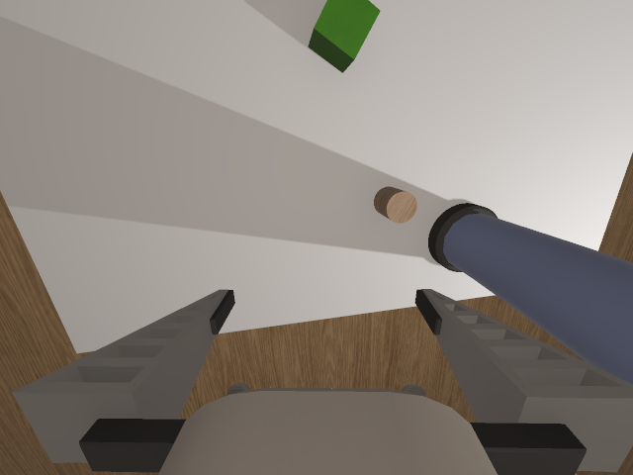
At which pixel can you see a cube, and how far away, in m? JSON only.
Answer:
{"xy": [342, 31], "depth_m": 0.210}

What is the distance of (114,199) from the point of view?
26.3 centimetres

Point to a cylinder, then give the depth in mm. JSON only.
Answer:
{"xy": [396, 204], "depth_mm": 270}

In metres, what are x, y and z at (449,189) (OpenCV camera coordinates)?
(0.166, -0.060, 0.315)

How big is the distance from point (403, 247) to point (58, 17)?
1.319 ft

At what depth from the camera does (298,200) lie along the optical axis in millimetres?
291

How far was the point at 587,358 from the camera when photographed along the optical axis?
0.549ft

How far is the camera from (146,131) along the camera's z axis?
24.7cm

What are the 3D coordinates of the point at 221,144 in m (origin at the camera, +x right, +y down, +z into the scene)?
(-0.098, -0.095, 0.261)

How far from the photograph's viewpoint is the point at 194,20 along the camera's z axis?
225 mm

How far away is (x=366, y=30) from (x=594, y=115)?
0.318 meters

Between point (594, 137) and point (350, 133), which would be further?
point (594, 137)

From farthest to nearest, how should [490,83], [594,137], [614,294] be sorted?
[594,137]
[490,83]
[614,294]

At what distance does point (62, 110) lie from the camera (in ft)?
0.762

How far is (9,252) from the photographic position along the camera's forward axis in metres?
1.007

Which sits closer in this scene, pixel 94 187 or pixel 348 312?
pixel 94 187

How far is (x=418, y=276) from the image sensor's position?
1.151 ft

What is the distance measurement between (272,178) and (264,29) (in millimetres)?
136

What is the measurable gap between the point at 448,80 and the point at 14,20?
396 mm
